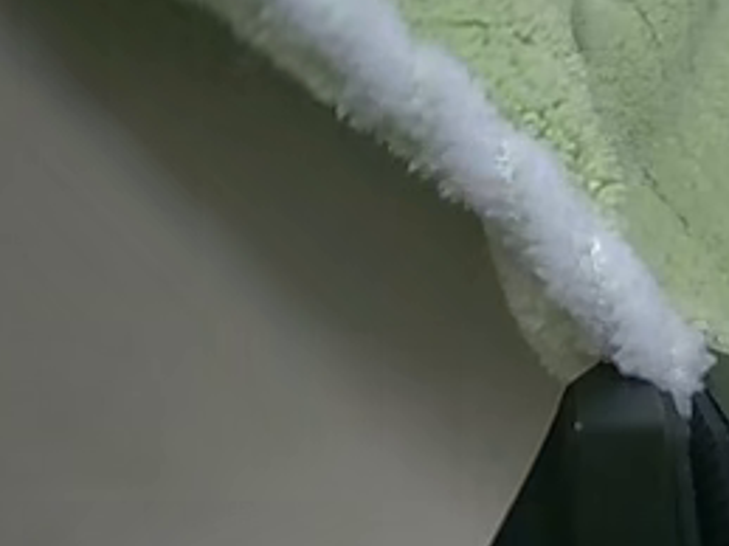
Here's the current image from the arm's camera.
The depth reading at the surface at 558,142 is 9 centimetres.
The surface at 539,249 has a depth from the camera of 9 centimetres.
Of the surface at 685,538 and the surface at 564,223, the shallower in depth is the surface at 685,538.
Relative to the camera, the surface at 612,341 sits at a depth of 8 centimetres.
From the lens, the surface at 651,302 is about 8 centimetres away.
